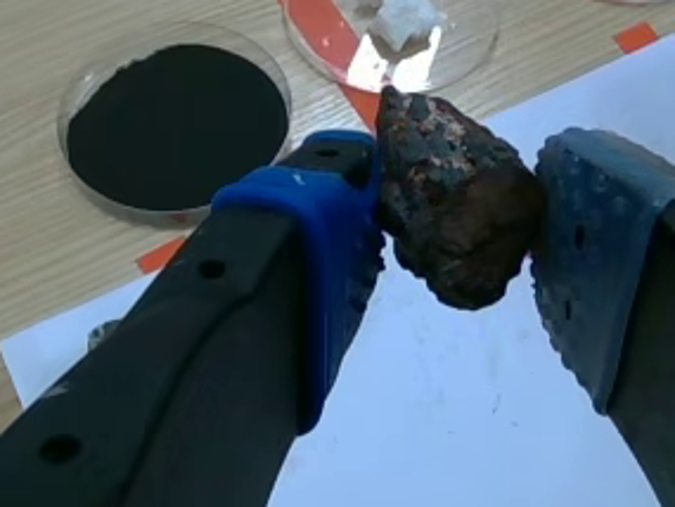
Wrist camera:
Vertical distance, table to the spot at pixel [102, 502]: 22.2 cm
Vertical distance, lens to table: 29.8 cm
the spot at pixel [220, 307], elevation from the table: 20.8 cm
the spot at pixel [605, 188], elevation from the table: 19.2 cm
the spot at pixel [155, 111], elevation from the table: 0.0 cm
